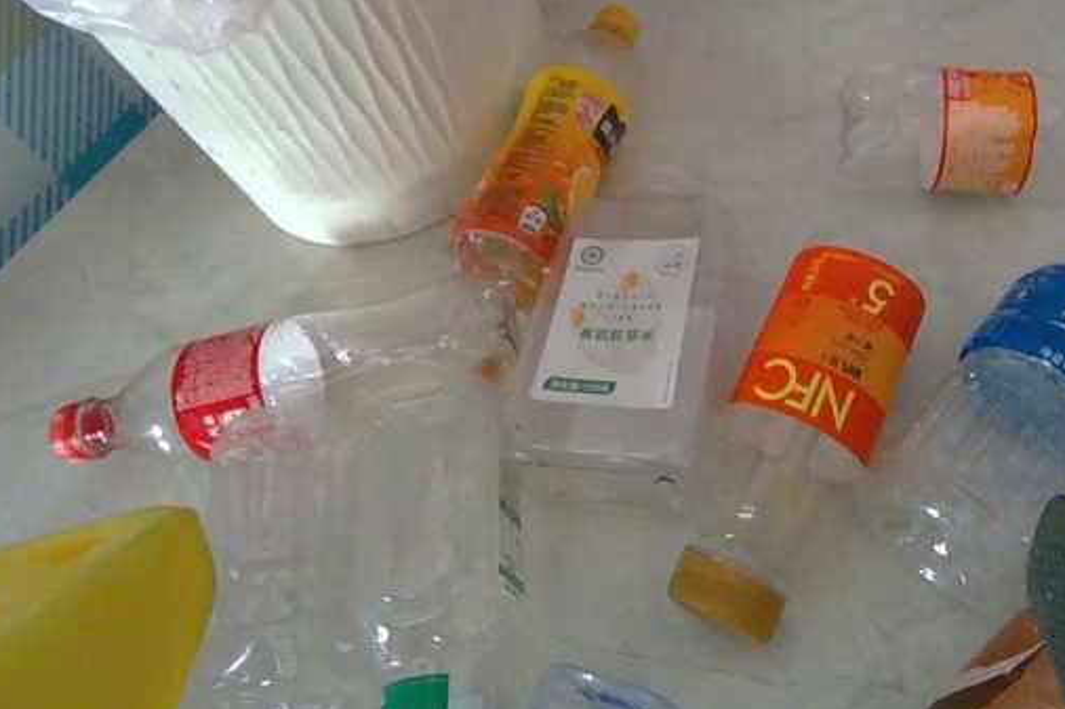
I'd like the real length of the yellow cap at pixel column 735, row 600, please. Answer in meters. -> Looks like 0.039 meters.
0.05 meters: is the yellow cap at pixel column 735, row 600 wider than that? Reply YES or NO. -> NO
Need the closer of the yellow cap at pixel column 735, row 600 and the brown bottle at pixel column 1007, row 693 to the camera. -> Closer: the brown bottle
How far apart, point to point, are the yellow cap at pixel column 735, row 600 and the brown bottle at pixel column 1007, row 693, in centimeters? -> Best guess: 8.6 centimeters.
